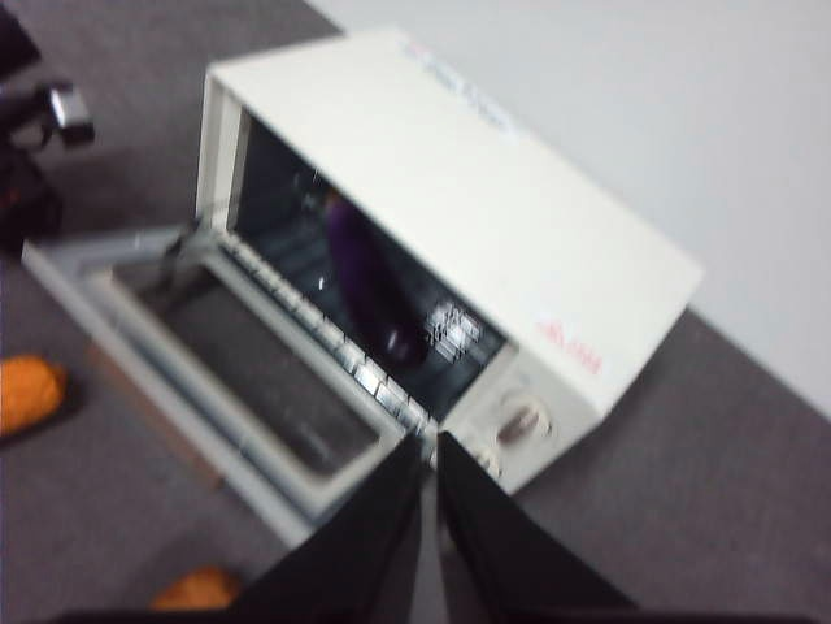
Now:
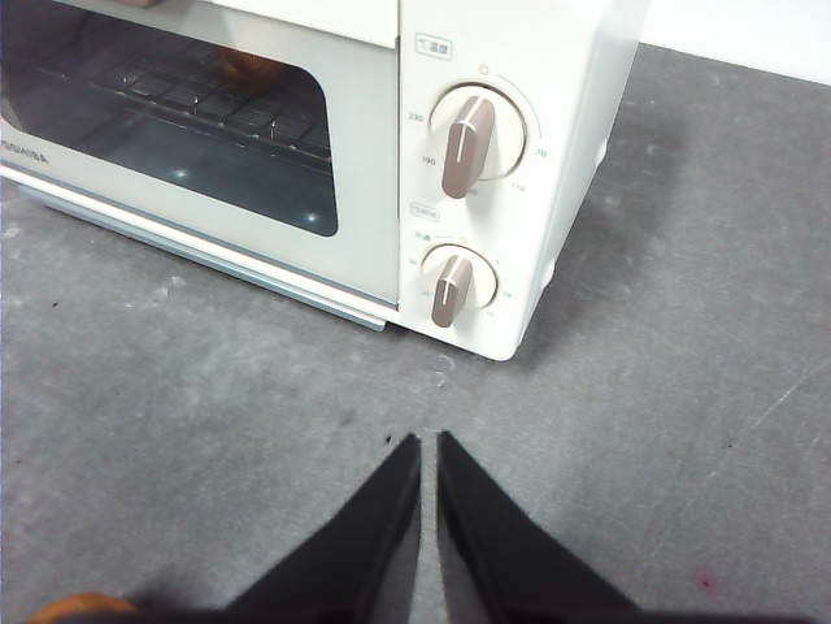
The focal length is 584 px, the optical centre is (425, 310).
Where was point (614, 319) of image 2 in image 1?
[558, 500]
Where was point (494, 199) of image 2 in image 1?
[519, 445]
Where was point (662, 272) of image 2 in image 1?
[600, 478]
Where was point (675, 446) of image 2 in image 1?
hidden
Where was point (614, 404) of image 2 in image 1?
hidden
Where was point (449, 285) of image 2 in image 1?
hidden
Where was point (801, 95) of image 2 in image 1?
[749, 371]
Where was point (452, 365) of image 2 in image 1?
hidden
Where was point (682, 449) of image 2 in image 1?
hidden
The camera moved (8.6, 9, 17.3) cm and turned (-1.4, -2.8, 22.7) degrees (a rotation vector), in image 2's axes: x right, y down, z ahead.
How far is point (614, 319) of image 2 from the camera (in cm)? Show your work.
In image 1: (558, 500)
Lens distortion: small
Without the rotation = (558, 500) rotated by (1.4, 2.8, -22.7) degrees = (648, 415)
Parallax in y = 415 - 319 = 96 px
Pixels from centre = 415 - 310 = 105 px
Depth = (focal length * move down - pixels from centre * move ahead) / parallax = (584 * 9 - 105 * 17.3) / 96 = (5256 - 1816.5) / 96 = 3439.5 / 96 = 35.8 cm
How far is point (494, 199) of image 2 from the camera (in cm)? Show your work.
In image 1: (519, 445)
Lens distortion: small
Without the rotation = (519, 445) rotated by (1.4, 2.8, -22.7) degrees = (590, 379)
Parallax in y = 379 - 199 = 180 px
Pixels from centre = 379 - 310 = 69 px
Depth = (focal length * move down - pixels from centre * move ahead) / parallax = (584 * 9 - 69 * 17.3) / 180 = (5256 - 1193.7) / 180 = 4062.3 / 180 = 22.6 cm
